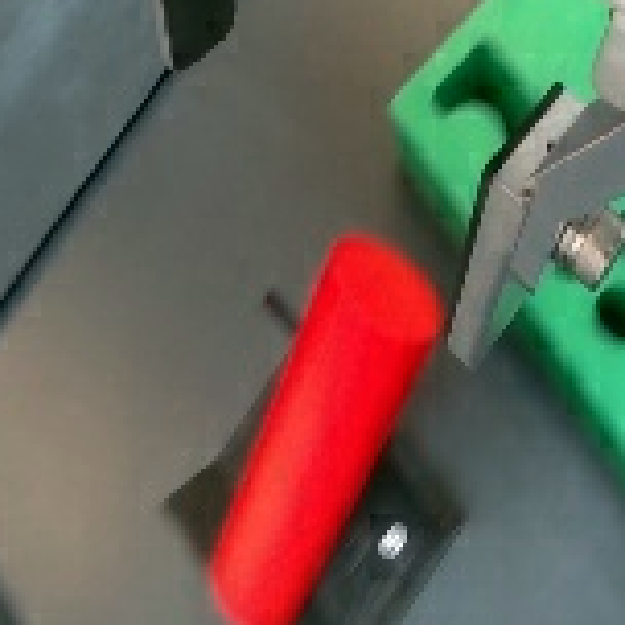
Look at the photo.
Which one is less deep in the scene, pixel <540, 405> or pixel <252, 2>?

pixel <540, 405>

Which one is less deep in the scene, pixel <326, 359> or pixel <178, 536>?

pixel <326, 359>

Which one is less deep in the scene, pixel <363, 437> or pixel <154, 104>?

pixel <363, 437>

If I'm looking through this camera, how far away is pixel <388, 207>? (Unit: cm)

38.4 centimeters

dist pixel <326, 359> to pixel <363, 437>? (Unit: cm)

3.0 centimeters

